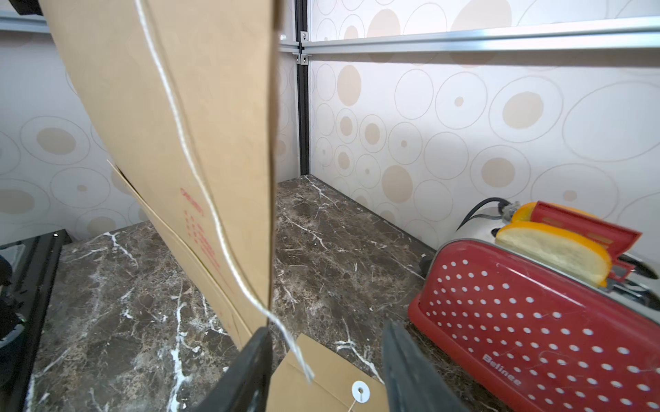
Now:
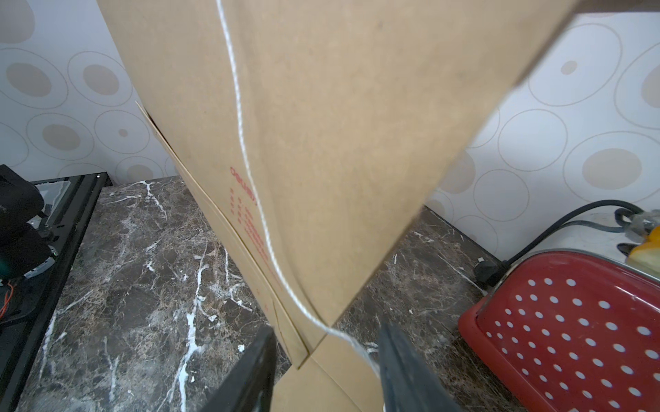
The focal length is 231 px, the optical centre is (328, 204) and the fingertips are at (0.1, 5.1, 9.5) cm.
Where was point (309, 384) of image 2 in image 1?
[289, 386]
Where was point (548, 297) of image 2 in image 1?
[455, 275]
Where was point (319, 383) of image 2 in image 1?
[299, 383]
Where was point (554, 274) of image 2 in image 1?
[456, 258]
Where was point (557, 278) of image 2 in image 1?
[458, 260]
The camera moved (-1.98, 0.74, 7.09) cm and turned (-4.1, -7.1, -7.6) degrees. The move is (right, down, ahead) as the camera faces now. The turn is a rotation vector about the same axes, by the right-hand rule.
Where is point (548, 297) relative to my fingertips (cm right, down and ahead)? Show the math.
Match in image 1: (455, 275)
Lens distortion: small
Without the rotation = (455, 275) rotated by (4.1, 7.1, 7.6) degrees = (481, 281)
Disparity in x = 481 - 548 = -67 px
Pixels from centre = 481 - 328 = 153 px
Depth = (focal length * move right - pixels from centre * move ahead) / disparity = (231 * (-1.98) - 153 * 7.09) / (-67) = (-457.38 - 1084.77) / (-67) = -1542.15 / (-67) = 23.0 cm
Right of the camera: about 21.9 cm
Down from the camera: about 8.6 cm
From the fingertips = (right, down, depth) - fingertips = (21.9, 8.6, 23.0) - (0.1, 5.1, 9.5) = (21.8, 3.5, 13.5) cm
If I closed now, would that point be between the fingertips? no
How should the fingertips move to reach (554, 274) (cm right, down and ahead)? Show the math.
Match in image 1: (456, 258)
Lens distortion: small
Without the rotation = (456, 258) rotated by (4.1, 7.1, 7.6) degrees = (486, 264)
Disparity in x = 486 - 554 = -68 px
Pixels from centre = 486 - 328 = 158 px
Depth = (focal length * move right - pixels from centre * move ahead) / disparity = (231 * (-1.98) - 158 * 7.09) / (-68) = (-457.38 - 1120.22) / (-68) = -1577.6 / (-68) = 23.2 cm
Right of the camera: about 22.8 cm
Down from the camera: about 6.6 cm
From the fingertips = (right, down, depth) - fingertips = (22.8, 6.6, 23.2) - (0.1, 5.1, 9.5) = (22.7, 1.5, 13.7) cm
If I closed now, would that point be between the fingertips? no
